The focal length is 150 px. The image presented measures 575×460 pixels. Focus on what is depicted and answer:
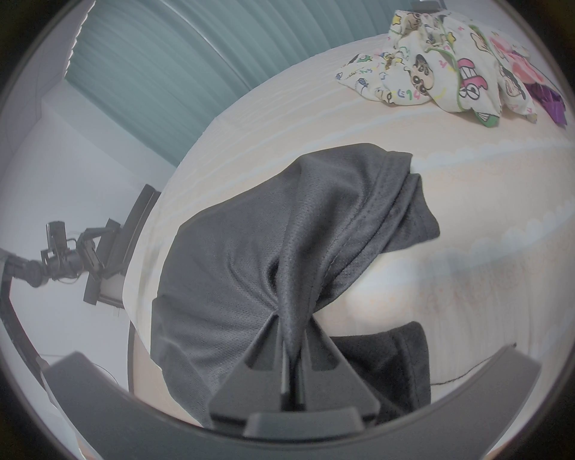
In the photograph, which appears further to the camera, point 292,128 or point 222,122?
point 222,122

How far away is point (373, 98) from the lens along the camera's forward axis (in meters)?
0.15

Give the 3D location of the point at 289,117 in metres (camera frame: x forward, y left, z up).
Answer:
(0.241, -0.004, 0.201)

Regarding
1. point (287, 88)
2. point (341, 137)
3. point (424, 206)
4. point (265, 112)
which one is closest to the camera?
point (424, 206)

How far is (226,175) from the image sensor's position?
0.852 feet

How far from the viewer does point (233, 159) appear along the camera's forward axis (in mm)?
275

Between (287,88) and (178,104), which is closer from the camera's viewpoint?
(287,88)

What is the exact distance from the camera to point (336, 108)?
7.15 inches

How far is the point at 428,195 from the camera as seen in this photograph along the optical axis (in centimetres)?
8.0

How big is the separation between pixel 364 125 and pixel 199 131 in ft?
6.60

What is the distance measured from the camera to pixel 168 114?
120.5 centimetres

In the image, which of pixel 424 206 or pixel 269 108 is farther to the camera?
pixel 269 108

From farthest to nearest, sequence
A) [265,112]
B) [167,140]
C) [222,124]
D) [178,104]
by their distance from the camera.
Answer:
1. [167,140]
2. [178,104]
3. [222,124]
4. [265,112]

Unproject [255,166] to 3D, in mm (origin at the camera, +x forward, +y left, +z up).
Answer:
(214, 46, 93)

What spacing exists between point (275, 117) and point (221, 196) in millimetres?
199

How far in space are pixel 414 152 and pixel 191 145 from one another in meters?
2.26

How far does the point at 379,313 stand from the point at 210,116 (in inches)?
77.42

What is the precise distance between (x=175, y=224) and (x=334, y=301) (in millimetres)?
366

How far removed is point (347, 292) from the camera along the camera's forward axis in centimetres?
8.7

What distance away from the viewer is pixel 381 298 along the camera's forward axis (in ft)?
0.25

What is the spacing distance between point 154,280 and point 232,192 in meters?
0.27

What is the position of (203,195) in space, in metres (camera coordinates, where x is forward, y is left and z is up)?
(0.278, 0.163, 0.069)

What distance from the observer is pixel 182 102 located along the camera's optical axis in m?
1.12
